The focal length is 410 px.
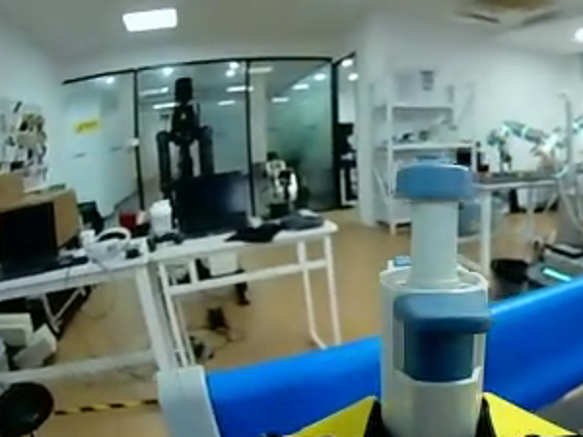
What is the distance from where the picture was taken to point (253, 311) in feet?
9.21

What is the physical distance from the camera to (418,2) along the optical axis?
394.1cm

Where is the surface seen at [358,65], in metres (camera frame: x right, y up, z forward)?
(0.738, 1.908, 4.848)

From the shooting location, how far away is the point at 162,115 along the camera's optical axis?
5.43 metres

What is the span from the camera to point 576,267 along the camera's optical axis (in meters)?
2.10

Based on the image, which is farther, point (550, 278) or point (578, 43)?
point (578, 43)

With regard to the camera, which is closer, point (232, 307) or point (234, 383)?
point (234, 383)

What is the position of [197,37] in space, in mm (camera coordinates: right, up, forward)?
(-1433, 2406, 5193)

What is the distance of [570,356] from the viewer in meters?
0.19

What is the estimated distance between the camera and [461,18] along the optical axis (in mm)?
4252

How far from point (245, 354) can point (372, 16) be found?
398.2 cm

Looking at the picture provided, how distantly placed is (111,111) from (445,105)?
174.27 inches

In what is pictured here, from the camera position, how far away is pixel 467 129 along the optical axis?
188.42 inches

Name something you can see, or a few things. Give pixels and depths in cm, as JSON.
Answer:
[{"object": "blue stand", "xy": [550, 340], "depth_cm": 18.9}]

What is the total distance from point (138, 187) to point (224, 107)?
5.209 feet

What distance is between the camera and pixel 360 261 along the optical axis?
11.958 ft

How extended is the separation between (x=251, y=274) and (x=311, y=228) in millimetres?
321
